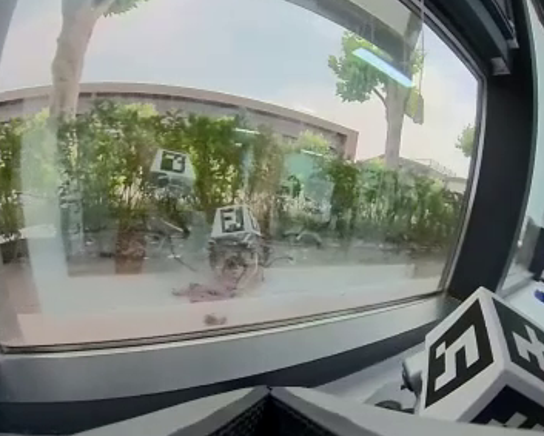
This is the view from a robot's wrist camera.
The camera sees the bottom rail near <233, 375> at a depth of 0.198 m.
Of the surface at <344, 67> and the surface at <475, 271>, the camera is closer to the surface at <344, 67>.
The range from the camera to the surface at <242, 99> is 0.262 m.
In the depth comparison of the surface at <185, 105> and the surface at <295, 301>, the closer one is the surface at <185, 105>.
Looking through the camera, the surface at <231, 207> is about 0.275 m away.
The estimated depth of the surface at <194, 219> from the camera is 0.258 m.
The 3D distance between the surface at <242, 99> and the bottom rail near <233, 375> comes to 0.301 m.
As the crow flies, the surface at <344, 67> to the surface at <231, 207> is 0.253 m.
